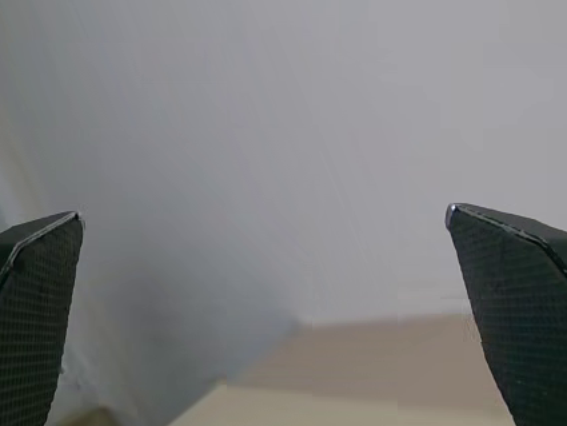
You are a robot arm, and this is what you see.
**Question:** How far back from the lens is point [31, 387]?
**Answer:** 7.1 cm

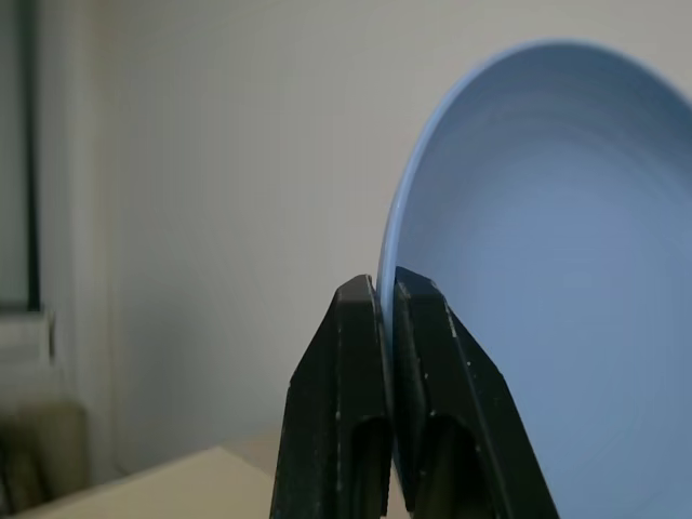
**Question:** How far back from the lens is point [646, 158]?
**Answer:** 15.6 cm

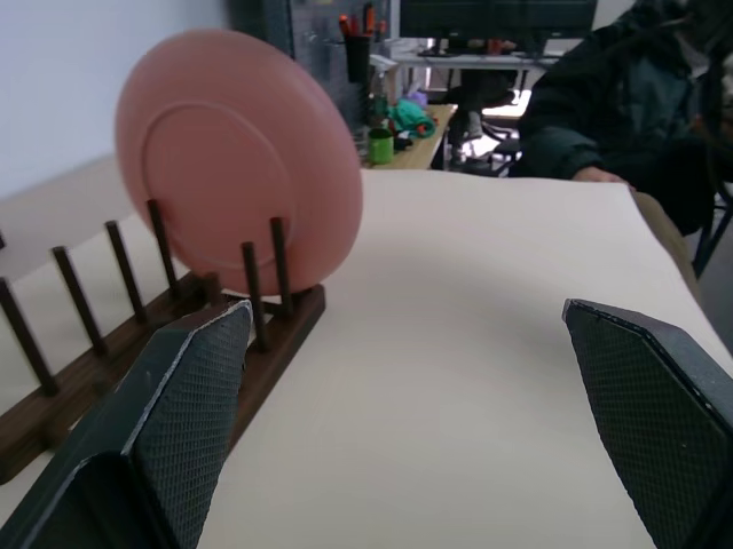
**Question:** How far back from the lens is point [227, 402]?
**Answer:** 8.8 cm

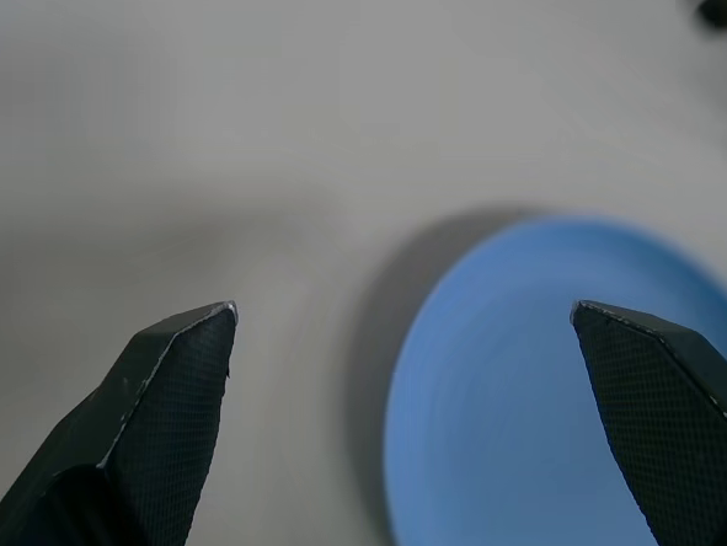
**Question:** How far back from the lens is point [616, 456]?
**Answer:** 8.7 cm

